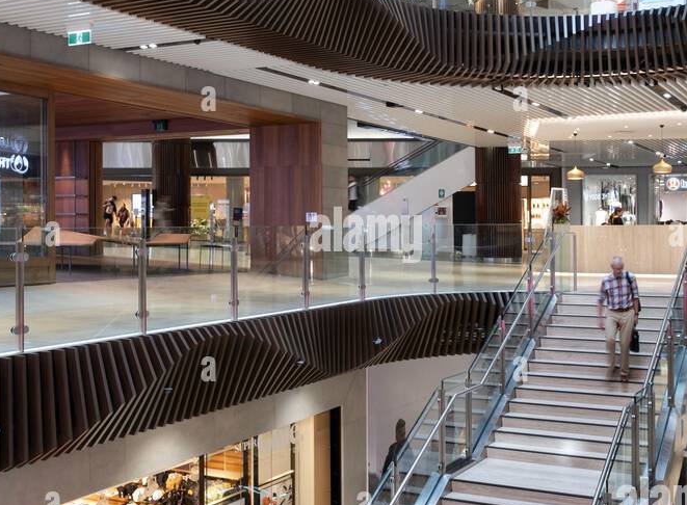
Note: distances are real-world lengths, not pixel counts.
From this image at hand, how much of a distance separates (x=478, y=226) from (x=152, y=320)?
24.2 feet

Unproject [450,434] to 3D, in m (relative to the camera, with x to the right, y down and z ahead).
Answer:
(1.21, 2.07, 10.17)

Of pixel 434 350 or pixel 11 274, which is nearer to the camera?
pixel 11 274

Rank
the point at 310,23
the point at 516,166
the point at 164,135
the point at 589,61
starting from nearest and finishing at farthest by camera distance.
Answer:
the point at 310,23, the point at 589,61, the point at 164,135, the point at 516,166

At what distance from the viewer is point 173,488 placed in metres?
11.3

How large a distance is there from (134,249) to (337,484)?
25.4 ft

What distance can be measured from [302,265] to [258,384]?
5.24ft

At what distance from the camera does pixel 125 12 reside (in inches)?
392

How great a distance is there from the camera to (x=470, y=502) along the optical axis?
31.1ft

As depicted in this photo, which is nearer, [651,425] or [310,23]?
[651,425]

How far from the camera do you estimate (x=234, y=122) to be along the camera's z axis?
17.8m

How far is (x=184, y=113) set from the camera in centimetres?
1584

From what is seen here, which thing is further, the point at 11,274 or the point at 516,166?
the point at 516,166

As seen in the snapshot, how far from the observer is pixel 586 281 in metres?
15.2

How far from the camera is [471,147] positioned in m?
27.9

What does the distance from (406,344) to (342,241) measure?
274 cm

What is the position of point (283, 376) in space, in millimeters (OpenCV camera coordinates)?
(-738, 1530, 11132)

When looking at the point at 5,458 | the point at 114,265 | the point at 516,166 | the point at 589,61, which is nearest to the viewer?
the point at 5,458

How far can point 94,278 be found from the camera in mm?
8439

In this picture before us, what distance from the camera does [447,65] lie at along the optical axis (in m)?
14.3

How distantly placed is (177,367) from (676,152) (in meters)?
22.8

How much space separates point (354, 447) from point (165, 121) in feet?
24.8

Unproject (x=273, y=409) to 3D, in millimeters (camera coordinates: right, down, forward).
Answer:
(-999, 2270, 13020)
